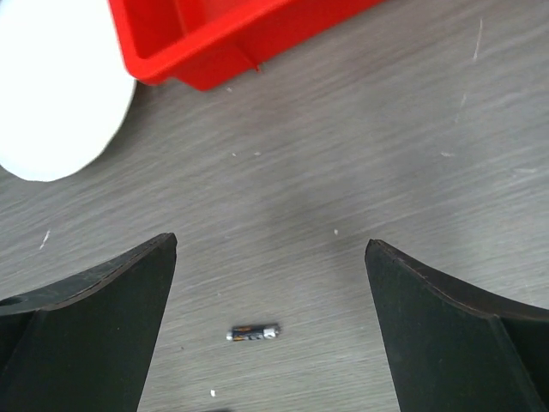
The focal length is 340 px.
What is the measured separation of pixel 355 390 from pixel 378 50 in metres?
0.253

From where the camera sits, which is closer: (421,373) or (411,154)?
(421,373)

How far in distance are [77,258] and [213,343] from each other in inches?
6.65

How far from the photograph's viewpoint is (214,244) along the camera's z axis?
0.288m

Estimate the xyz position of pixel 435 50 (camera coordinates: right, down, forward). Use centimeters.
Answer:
(11.4, -11.1, 23.8)

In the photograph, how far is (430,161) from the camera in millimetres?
236

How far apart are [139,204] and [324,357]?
8.32 inches

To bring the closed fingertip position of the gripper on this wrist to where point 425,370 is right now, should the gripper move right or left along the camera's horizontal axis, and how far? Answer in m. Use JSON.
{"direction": "right", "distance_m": 0.044}

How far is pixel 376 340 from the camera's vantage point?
0.793 feet

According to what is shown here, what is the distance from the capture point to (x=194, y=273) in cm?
29.3

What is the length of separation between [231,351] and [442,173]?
214 mm

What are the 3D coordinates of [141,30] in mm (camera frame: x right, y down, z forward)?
(-98, -128, 243)

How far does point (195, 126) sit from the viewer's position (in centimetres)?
29.9

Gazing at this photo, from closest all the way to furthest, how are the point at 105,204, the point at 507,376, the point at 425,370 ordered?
the point at 507,376
the point at 425,370
the point at 105,204

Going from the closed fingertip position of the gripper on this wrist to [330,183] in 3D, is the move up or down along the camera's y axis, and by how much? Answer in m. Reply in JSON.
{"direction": "up", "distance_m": 0.035}

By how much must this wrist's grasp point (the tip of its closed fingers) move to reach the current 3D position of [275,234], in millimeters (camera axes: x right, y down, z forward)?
(3, 5, 121)

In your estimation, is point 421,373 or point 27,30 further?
point 27,30

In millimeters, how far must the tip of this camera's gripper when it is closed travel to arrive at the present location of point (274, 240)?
122

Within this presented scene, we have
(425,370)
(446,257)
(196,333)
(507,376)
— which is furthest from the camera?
(196,333)

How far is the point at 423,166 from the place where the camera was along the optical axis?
9.36 inches

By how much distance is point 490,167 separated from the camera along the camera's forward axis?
0.224 metres

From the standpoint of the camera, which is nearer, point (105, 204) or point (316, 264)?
point (316, 264)

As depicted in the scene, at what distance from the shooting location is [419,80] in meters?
0.241

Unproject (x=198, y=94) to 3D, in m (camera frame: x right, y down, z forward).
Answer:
(-0.069, -0.099, 0.300)

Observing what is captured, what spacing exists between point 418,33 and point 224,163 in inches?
7.03

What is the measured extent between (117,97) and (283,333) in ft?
0.793

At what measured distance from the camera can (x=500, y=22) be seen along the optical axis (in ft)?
0.741
